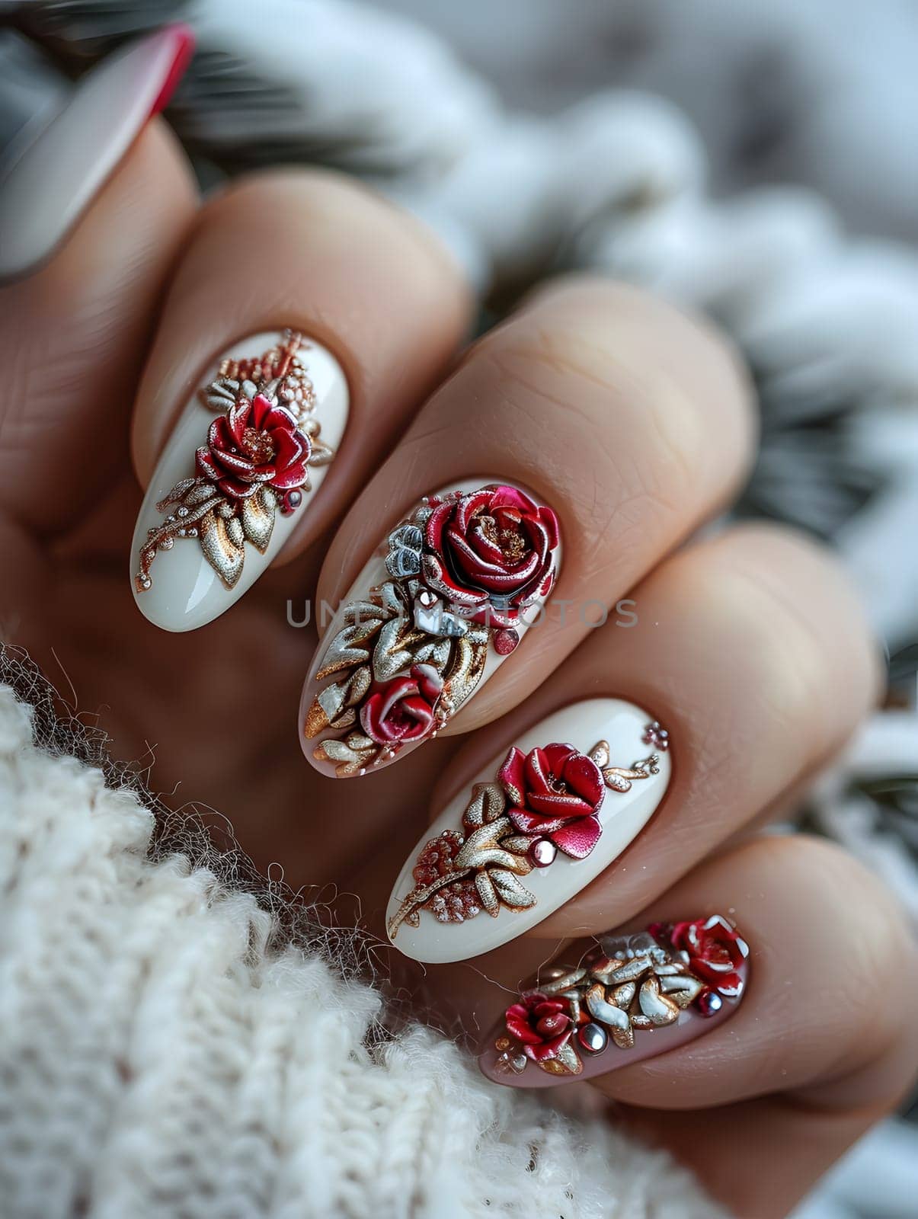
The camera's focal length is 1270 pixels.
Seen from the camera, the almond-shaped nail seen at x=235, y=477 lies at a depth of 3 inches.
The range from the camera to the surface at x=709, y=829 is 3 inches.
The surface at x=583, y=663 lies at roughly 3 inches from the camera.
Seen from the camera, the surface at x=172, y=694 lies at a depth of 3 inches.
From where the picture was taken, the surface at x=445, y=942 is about 3 inches away.
